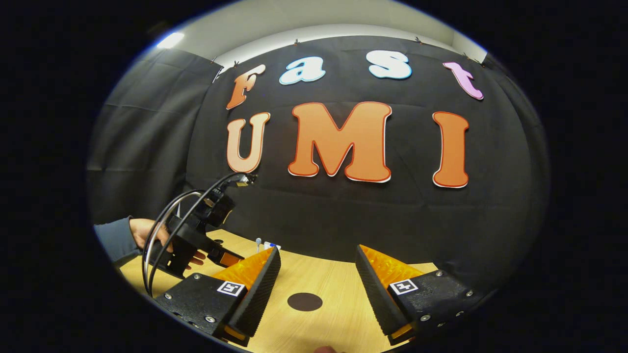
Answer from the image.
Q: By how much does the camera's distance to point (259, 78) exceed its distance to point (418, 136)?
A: 22.7 cm
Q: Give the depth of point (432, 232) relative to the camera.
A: 40.3 cm
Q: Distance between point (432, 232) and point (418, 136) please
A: 36.8 cm
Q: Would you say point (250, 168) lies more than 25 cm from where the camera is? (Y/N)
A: Y
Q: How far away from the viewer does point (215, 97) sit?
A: 72.2 cm
